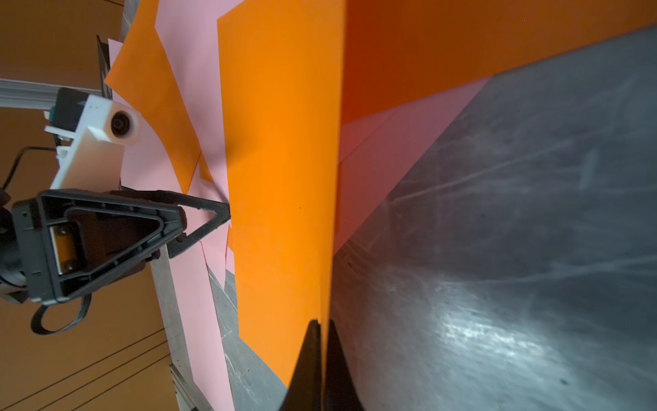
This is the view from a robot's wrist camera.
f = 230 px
| point (180, 363) / point (410, 203) distance (inches) | 27.1 |
| point (236, 267) depth estimate (inches) | 9.8 |
| depth at point (270, 111) (inches) | 6.5 |
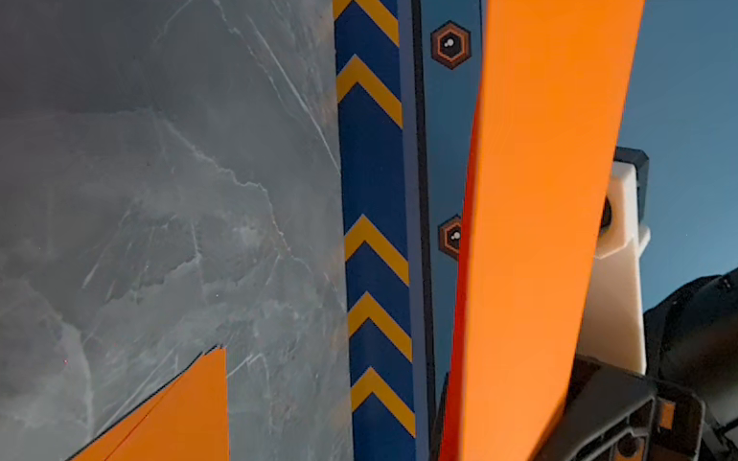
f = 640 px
| point (410, 178) / point (727, 357) distance (inches) | 17.7 |
| point (410, 178) depth estimate (inches) | 27.8 |
| depth at point (436, 121) (inches) | 27.0 |
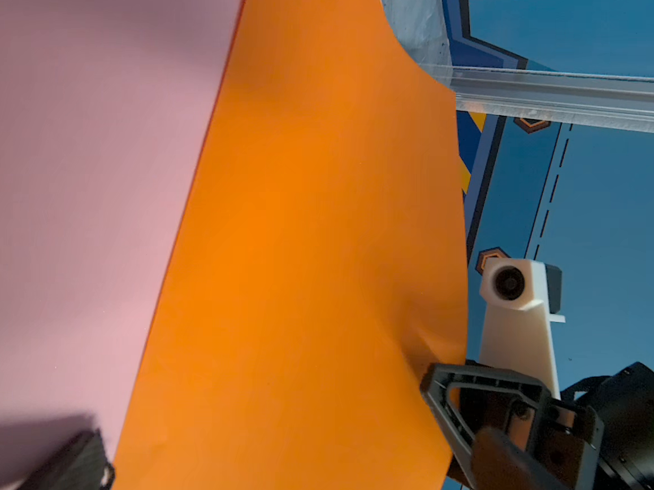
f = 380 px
| point (196, 267) / point (308, 442) distance (inches) | 4.0 |
| point (196, 267) depth estimate (inches) | 4.2 |
| depth at point (531, 43) (inches) | 17.3 |
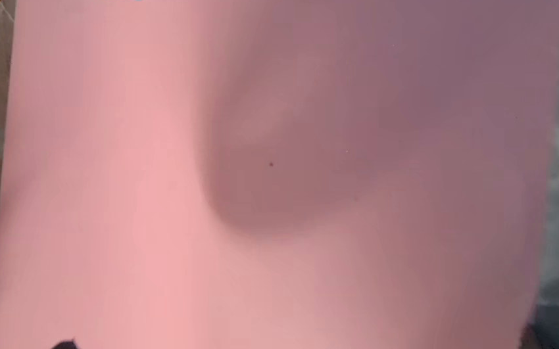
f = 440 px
| point (87, 25) / point (352, 90) distance (inches) | 5.8 |
| point (352, 90) depth estimate (inches) | 4.7 |
| depth at point (385, 267) (inches) | 4.8 |
